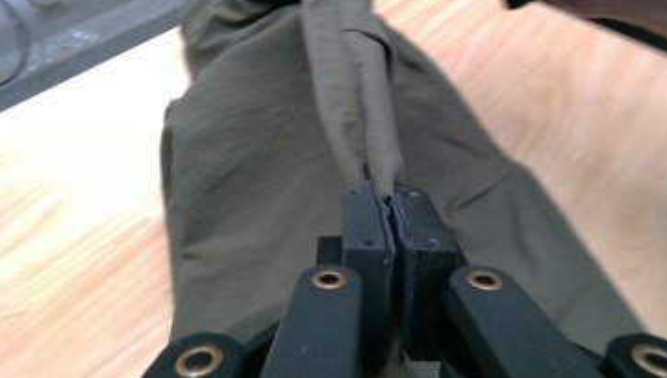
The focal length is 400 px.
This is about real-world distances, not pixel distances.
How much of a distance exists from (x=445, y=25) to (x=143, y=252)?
393mm

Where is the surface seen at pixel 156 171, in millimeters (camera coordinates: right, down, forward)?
(-142, -14, 328)

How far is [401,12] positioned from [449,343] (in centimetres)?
46.6

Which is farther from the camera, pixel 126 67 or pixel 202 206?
pixel 126 67

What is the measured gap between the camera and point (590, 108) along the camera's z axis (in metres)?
0.383

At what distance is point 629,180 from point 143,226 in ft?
1.293

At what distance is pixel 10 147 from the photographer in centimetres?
34.1

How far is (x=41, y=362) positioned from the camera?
0.796 ft

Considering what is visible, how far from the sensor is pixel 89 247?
28.8cm

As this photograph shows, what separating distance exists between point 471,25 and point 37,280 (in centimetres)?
47.6

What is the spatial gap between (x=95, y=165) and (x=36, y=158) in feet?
0.166

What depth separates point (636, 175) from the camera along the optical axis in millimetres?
336

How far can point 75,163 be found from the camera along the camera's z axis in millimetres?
332

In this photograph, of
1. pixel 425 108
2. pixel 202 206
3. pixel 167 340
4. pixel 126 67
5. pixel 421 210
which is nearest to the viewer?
pixel 421 210

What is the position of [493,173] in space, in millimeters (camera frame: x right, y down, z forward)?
(130, -13, 323)

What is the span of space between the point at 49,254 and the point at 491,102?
0.388 metres

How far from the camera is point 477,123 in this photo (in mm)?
355

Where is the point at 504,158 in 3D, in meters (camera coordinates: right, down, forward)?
(0.144, -0.026, 0.334)

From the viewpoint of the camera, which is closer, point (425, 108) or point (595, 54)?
point (425, 108)

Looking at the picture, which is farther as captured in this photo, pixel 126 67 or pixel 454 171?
pixel 126 67

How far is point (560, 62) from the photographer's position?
42.4 centimetres

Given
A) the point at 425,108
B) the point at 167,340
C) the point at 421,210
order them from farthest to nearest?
the point at 425,108
the point at 167,340
the point at 421,210

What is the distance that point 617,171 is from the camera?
33.8 cm
